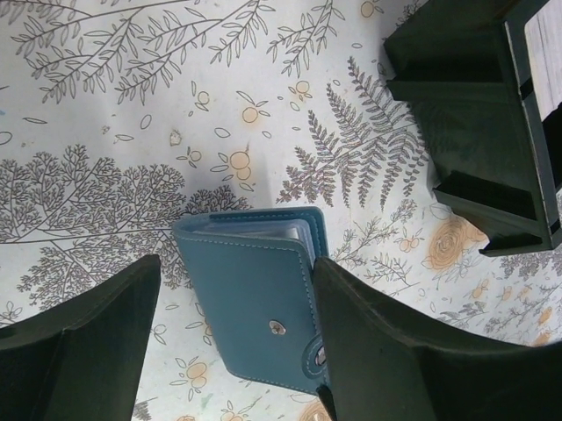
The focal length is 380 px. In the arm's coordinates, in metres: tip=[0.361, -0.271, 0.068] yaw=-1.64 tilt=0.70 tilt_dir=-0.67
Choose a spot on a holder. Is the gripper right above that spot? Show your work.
Holder: at (251, 289)
Spot straight below the gripper: (214, 241)
Error right in the image ~ 0.015 m
Error up in the image ~ -0.023 m
Image right, in the arm's axes = (cos(yaw), sin(yaw)) = (cos(-1.64), sin(-1.64)) = (-0.069, -0.998)
Image up, in the arm's axes = (-sin(yaw), cos(yaw)) = (0.998, -0.069)
Move = error right * image right + error up * image up = 0.015 * (-0.069, -0.998) + (-0.023) * (0.998, -0.069) = (-0.024, -0.013) m
New position = tip + move = (0.361, -0.271) + (-0.024, -0.013) = (0.337, -0.284) m
Distance to move = sqrt((-0.024)**2 + (-0.013)**2) = 0.027 m
Lined up (within 0.02 m)? 0.027 >= 0.02, so no
